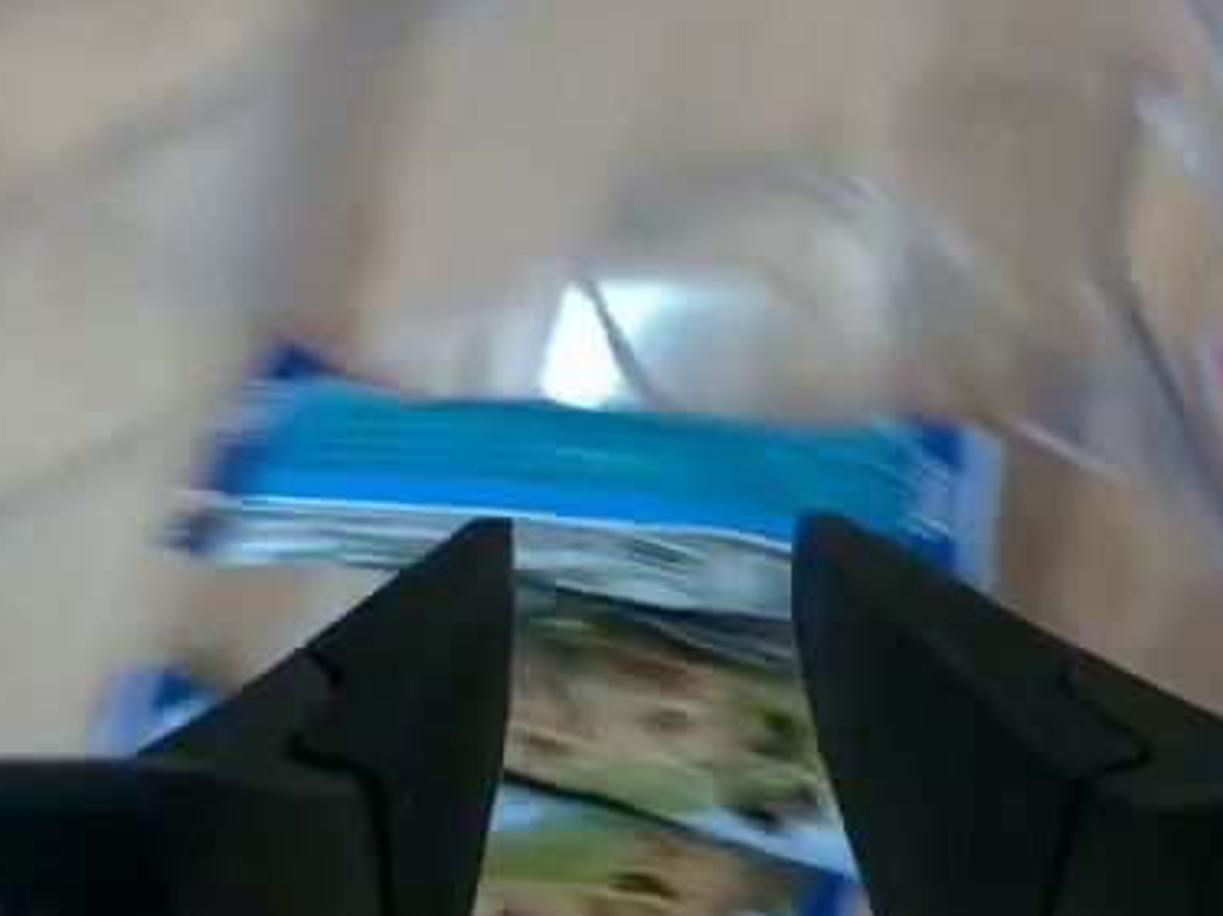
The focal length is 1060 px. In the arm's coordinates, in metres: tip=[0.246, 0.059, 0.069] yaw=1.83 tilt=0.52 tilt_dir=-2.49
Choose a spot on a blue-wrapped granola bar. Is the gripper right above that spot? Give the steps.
Blue-wrapped granola bar: at (590, 485)
Going straight down, the gripper lands at: (713, 551)
Gap right in the picture ≈ -0.020 m
Gap up in the picture ≈ 0.010 m
Picture right, in the arm's axes = (cos(yaw), sin(yaw)) = (cos(1.83), sin(1.83)) = (-0.256, 0.967)
Picture up, in the arm's axes = (-sin(yaw), cos(yaw)) = (-0.967, -0.256)
Move = gap right × picture right + gap up × picture up = -0.020 × (-0.256, 0.967) + 0.010 × (-0.967, -0.256) = (-0.005, -0.022) m
Target = tip + move = (0.246, 0.059) + (-0.005, -0.022) = (0.241, 0.037) m
Length of the move = √((-0.005)² + (-0.022)²) = 0.023 m
Lined up (within 0.02 m)? 0.023 ≥ 0.02, so no
